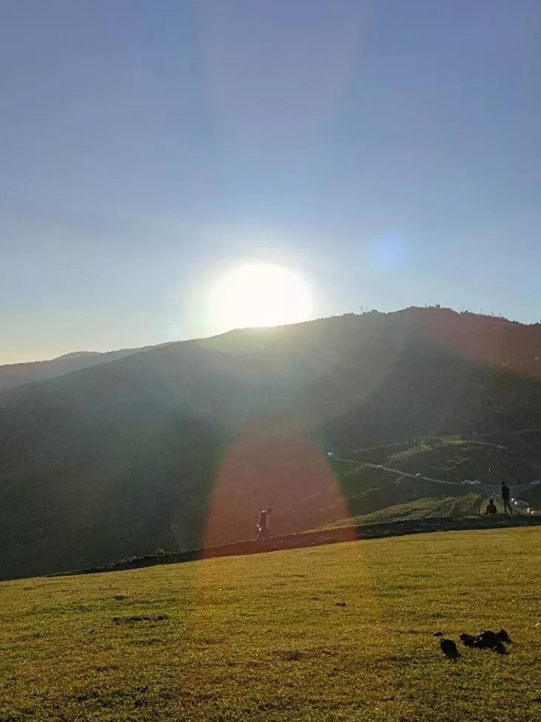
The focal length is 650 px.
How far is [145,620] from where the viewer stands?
53.6ft

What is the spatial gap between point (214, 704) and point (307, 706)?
1437 millimetres

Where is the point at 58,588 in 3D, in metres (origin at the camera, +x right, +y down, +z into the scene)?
(-7.99, 8.54, 24.63)

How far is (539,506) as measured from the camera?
216ft

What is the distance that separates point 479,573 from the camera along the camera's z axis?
67.5 feet

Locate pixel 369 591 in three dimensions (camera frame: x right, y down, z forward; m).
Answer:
(2.72, 6.39, 18.77)

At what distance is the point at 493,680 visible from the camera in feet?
36.4

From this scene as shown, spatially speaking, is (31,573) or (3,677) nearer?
(3,677)

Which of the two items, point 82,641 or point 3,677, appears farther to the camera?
point 82,641

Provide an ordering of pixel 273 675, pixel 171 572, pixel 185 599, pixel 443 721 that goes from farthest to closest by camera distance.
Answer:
pixel 171 572 → pixel 185 599 → pixel 273 675 → pixel 443 721

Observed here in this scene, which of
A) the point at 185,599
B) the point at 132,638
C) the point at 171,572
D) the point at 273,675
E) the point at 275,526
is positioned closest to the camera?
the point at 273,675

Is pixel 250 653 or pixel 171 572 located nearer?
pixel 250 653

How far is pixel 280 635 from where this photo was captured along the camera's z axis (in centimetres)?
1427

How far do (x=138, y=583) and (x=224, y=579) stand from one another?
3.30 metres

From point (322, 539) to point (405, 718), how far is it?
27893mm

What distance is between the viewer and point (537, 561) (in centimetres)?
2210

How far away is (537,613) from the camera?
49.9 feet

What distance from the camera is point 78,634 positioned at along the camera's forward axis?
15281 millimetres

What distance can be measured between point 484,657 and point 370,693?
2624 millimetres

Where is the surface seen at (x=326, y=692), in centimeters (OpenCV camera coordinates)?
(86, 528, 1086)

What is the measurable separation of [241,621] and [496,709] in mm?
7058

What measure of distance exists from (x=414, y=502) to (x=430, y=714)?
64.3 m

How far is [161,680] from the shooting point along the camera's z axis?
11480 millimetres
